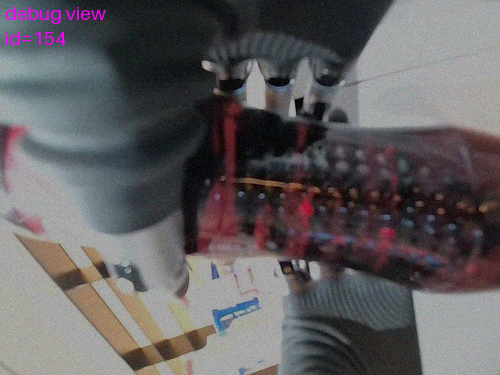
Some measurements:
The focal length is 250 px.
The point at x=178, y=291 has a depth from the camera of 10 cm.
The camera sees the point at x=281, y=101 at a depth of 13 cm.
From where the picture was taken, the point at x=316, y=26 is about 7 cm away.
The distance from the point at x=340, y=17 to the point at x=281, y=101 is 7 cm.
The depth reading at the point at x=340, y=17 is 7 cm.
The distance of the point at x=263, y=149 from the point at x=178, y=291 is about 7 cm.
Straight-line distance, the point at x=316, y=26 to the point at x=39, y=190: 10 cm.
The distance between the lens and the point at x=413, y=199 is 8 cm.
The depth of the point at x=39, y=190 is 8 cm.
